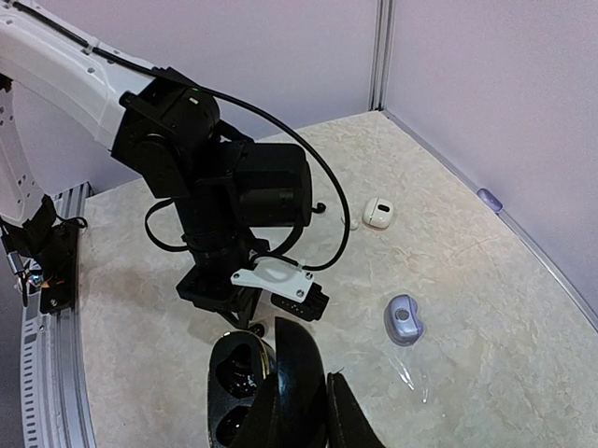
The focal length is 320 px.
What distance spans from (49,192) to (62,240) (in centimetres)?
23.7

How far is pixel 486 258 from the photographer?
44.0cm

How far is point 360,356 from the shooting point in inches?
13.97

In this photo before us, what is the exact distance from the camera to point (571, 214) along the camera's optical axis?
0.381m

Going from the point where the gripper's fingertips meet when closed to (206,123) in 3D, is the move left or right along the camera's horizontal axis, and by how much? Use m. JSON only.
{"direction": "left", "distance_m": 0.075}

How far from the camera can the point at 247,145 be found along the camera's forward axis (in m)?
0.256

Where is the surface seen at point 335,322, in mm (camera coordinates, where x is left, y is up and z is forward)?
(-45, -125, 386)

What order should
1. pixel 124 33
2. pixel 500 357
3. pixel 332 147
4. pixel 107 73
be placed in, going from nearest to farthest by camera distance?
pixel 107 73, pixel 500 357, pixel 124 33, pixel 332 147

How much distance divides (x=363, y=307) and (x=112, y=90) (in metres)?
0.364

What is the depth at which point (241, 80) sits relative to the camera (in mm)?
606

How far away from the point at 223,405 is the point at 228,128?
236mm

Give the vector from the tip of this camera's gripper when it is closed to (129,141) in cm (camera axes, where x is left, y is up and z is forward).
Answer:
(12.4, 11.2, 10.9)

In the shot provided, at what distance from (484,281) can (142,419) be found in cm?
49.6

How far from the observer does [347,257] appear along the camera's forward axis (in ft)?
1.488

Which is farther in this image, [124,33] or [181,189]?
[124,33]

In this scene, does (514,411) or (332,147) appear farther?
(332,147)

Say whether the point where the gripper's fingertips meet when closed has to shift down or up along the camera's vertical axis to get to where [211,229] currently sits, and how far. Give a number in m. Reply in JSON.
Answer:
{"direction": "up", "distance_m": 0.047}

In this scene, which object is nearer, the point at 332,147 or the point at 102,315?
the point at 102,315

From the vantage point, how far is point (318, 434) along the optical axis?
76mm

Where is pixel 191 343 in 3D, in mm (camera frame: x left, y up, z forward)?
(138, -153, 369)

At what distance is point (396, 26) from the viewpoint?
602 millimetres

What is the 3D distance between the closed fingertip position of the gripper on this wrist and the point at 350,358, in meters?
0.288

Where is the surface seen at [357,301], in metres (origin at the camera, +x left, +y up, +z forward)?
(-0.074, -0.103, 0.404)

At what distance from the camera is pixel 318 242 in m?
0.473

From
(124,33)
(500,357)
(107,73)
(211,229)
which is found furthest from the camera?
(124,33)

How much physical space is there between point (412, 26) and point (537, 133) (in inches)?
13.72

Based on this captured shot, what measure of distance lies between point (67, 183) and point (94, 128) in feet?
1.746
